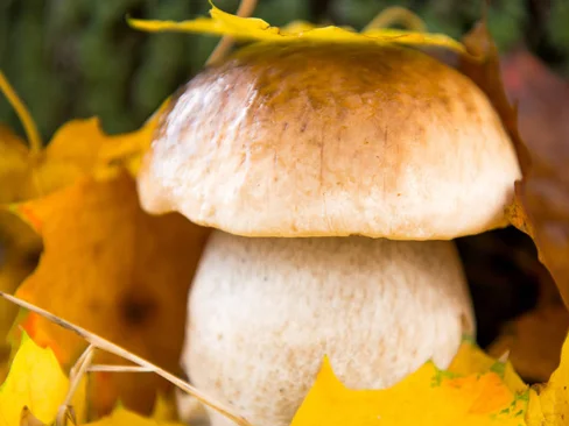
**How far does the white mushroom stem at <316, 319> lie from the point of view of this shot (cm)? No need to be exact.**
around 23 centimeters

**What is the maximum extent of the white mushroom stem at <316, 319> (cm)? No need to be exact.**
around 7 centimeters

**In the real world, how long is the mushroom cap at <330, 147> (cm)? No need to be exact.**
around 8 centimeters

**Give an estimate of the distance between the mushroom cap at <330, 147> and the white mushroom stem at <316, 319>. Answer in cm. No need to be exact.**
around 4 centimeters

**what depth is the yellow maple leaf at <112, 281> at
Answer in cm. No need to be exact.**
around 27 centimeters

